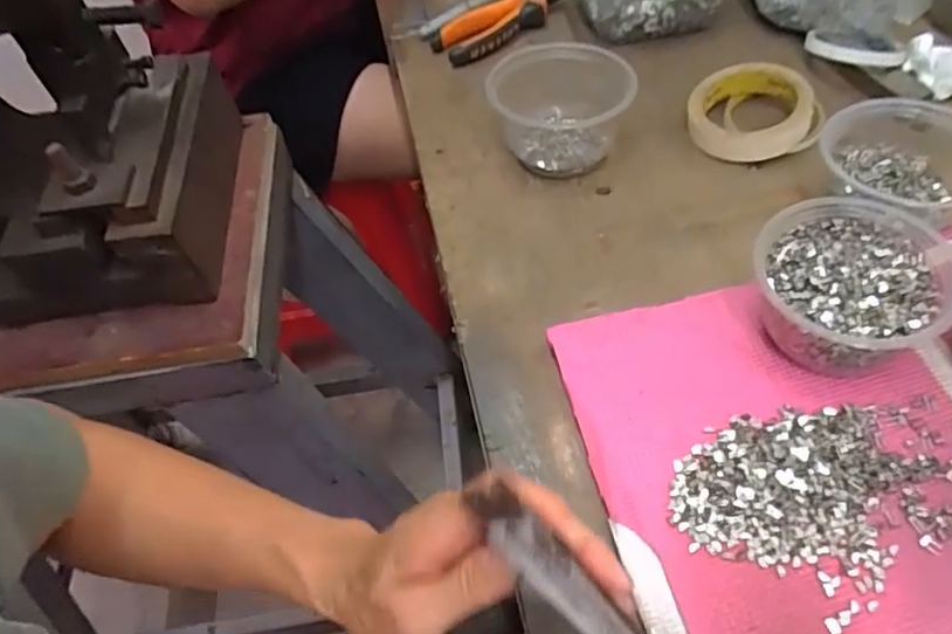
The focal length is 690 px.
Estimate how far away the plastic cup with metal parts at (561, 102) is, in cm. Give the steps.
Edges: (485, 92), (637, 92)
Physical size: about 12.5 cm
Size in pixels = 637 - 485 = 152 px
Depth = focal length * physical size / size in pixels = 690 * 12.5 / 152 = 56.7 cm
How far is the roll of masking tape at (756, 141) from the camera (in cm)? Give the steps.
Edges: (686, 113), (822, 113)
Physical size: about 11.5 cm
Size in pixels = 822 - 686 = 136 px
Depth = focal length * physical size / size in pixels = 690 * 11.5 / 136 = 58.3 cm
